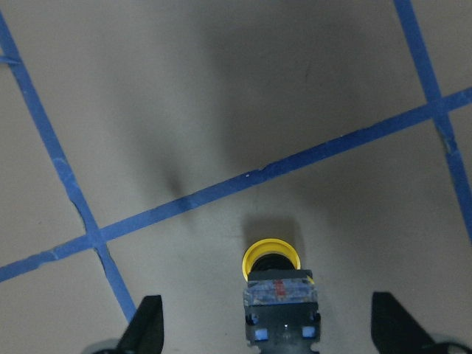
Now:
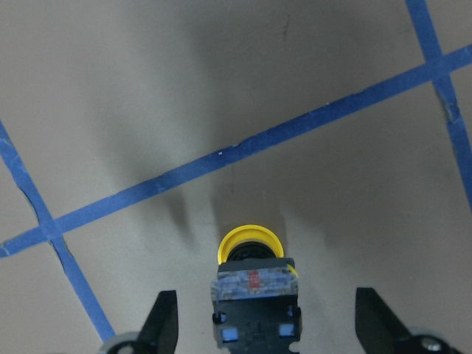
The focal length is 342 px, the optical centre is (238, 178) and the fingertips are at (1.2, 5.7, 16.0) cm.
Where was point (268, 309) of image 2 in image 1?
[292, 314]
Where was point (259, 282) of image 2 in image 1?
[284, 291]
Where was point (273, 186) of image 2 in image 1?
[293, 206]
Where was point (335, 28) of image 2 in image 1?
[350, 73]
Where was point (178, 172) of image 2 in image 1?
[209, 190]
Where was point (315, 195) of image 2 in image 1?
[329, 214]
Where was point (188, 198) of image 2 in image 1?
[217, 213]
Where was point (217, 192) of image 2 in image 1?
[243, 209]
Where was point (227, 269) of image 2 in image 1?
[255, 278]
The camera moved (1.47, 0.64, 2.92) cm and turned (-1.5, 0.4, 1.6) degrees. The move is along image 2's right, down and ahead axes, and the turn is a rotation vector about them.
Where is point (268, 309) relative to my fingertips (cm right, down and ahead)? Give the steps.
Match in image 1: (292, 314)
Lens distortion: small
Corrected for the turn = (292, 314) rotated by (1.5, -0.4, -1.6) degrees = (293, 302)
Parallax in x = 293 - 268 = 25 px
Pixels from centre = 293 - 238 = 55 px
Depth = (focal length * move right - pixels from centre * move ahead) / parallax = (342 * 1.47 - 55 * 2.92) / 25 = (502.74 - 160.6) / 25 = 342.14 / 25 = 13.7 cm
Right of the camera = (x - centre x) * depth / focal length = (268 - 238) * 13.7 / 342 = 1.2 cm
Down from the camera = (y - centre y) * depth / focal length = (309 - 178) * 13.7 / 342 = 5.2 cm
From the fingertips = (right, down, depth) - fingertips = (1.2, 5.2, 13.7) - (1.2, 5.7, 16.0) = (0.0, -0.5, -2.3) cm
Is that point where the fingertips would close? yes
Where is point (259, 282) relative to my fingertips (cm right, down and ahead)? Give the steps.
Match in image 1: (284, 291)
Lens distortion: small
Corrected for the turn = (284, 291) rotated by (1.5, -0.4, -1.6) degrees = (284, 280)
Parallax in x = 284 - 259 = 25 px
Pixels from centre = 284 - 238 = 46 px
Depth = (focal length * move right - pixels from centre * move ahead) / parallax = (342 * 1.47 - 46 * 2.92) / 25 = (502.74 - 134.32) / 25 = 368.42 / 25 = 14.7 cm
Right of the camera = (x - centre x) * depth / focal length = (259 - 238) * 14.7 / 342 = 0.9 cm
Down from the camera = (y - centre y) * depth / focal length = (282 - 178) * 14.7 / 342 = 4.5 cm
From the fingertips = (right, down, depth) - fingertips = (0.9, 4.5, 14.7) - (1.2, 5.7, 16.0) = (-0.3, -1.2, -1.3) cm
Is that point where the fingertips would close? maybe
